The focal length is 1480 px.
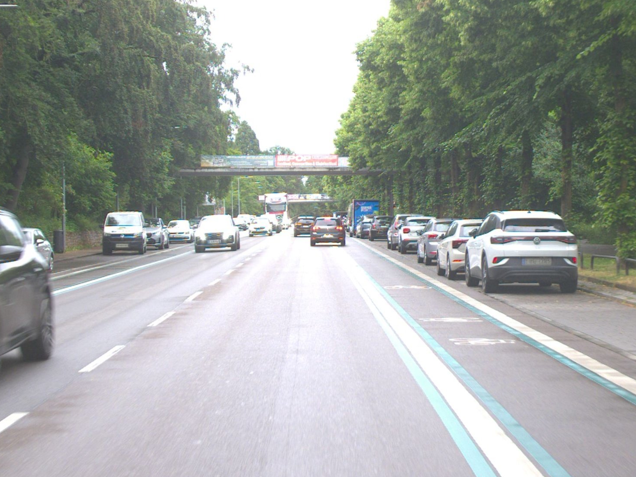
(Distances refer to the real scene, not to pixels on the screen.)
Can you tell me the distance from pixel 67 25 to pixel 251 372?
4244 centimetres

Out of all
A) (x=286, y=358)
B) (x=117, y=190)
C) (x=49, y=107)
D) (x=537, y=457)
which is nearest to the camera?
(x=537, y=457)

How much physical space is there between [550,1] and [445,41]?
672 inches

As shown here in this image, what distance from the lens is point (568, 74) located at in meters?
34.2

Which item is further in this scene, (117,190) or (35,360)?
(117,190)

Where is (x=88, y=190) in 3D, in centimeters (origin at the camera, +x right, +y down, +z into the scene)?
(-1102, -230, 7144)

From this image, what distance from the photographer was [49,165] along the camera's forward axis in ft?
215

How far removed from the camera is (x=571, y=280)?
2897 cm

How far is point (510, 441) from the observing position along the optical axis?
9.93m

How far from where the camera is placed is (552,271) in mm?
28393

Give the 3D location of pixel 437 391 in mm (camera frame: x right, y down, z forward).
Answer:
(1042, 1321, 12926)

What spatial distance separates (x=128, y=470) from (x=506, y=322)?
1263 centimetres

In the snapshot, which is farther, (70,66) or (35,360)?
(70,66)

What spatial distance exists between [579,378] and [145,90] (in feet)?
165

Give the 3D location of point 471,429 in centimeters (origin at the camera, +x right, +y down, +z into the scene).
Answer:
(110, 135, 1057)

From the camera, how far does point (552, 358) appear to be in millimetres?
15859

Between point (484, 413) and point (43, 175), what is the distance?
5504 centimetres

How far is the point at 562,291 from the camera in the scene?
29801mm

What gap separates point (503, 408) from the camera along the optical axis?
1173 cm

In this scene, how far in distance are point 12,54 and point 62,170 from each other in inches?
342

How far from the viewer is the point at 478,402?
12182 mm

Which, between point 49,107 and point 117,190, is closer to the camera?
point 49,107

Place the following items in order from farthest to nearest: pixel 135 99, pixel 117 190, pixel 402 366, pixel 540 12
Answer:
pixel 117 190
pixel 135 99
pixel 540 12
pixel 402 366
